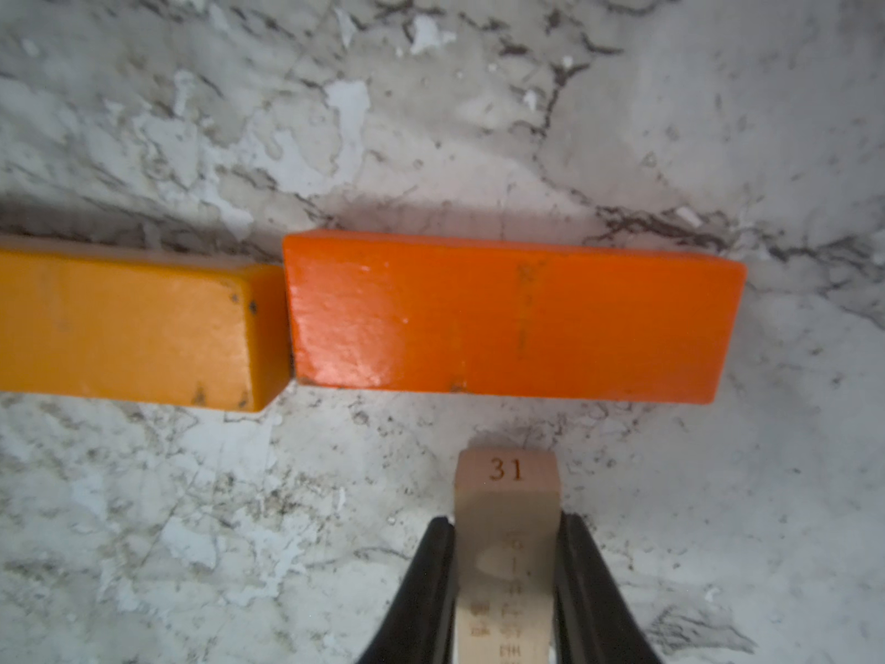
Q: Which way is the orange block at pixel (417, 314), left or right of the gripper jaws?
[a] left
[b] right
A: a
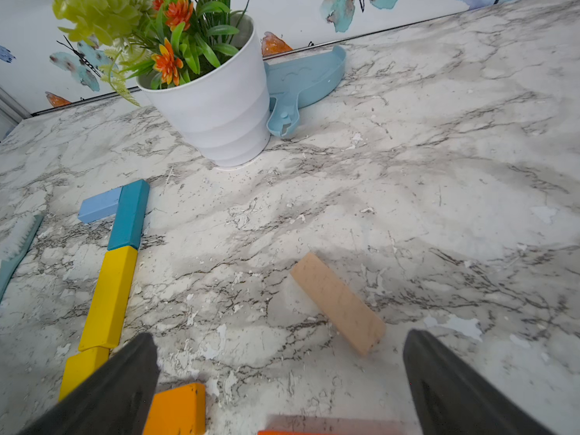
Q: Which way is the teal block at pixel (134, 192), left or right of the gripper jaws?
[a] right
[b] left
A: b
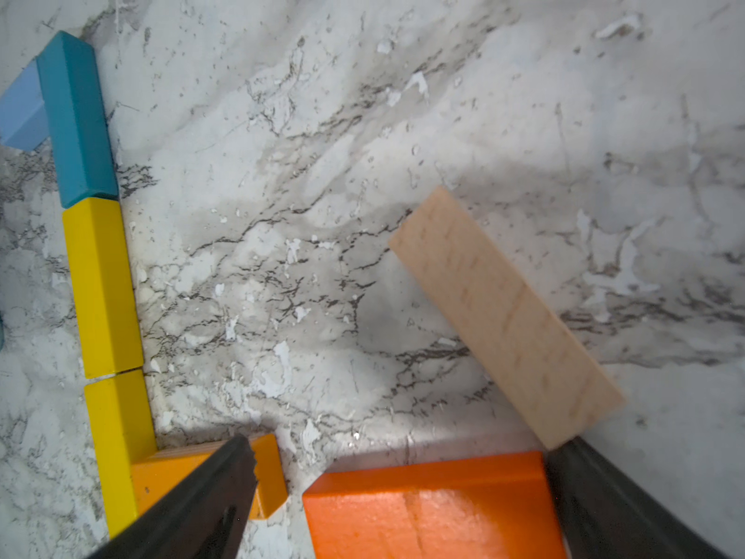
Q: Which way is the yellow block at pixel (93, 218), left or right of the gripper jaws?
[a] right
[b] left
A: b
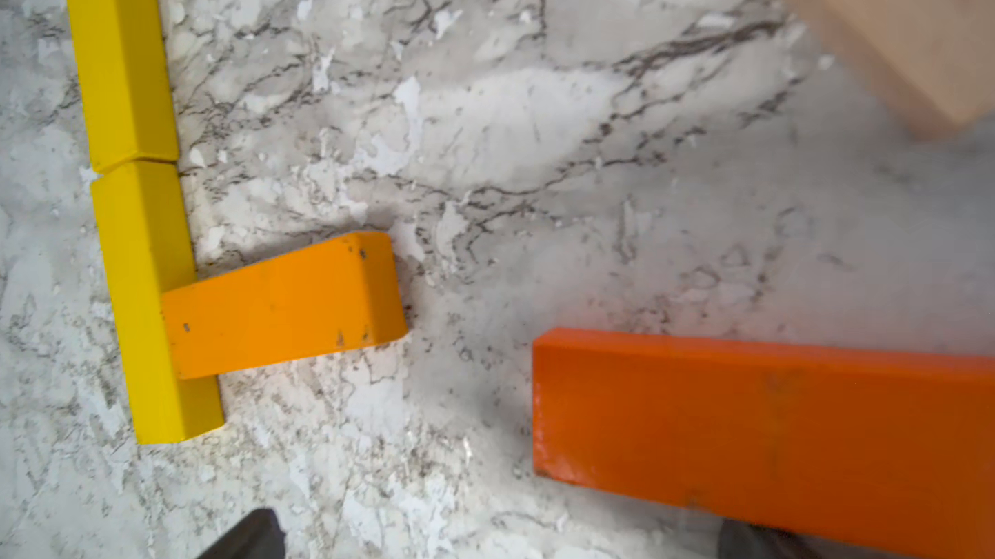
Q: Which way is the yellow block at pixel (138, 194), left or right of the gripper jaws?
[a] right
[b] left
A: b
